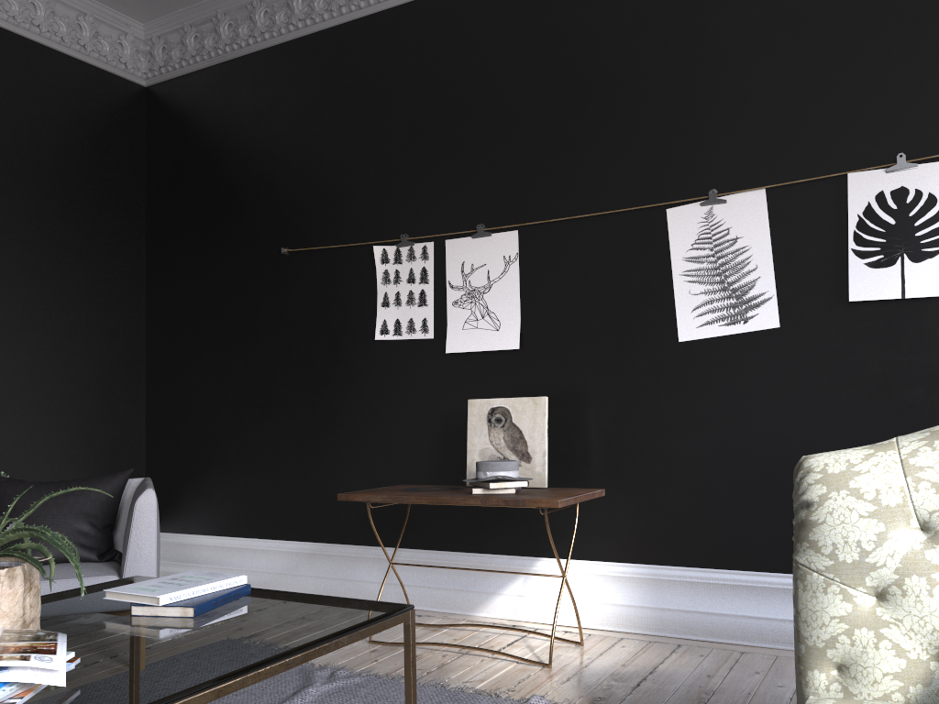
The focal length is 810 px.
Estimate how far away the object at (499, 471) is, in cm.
374.2
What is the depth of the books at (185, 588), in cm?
225.9
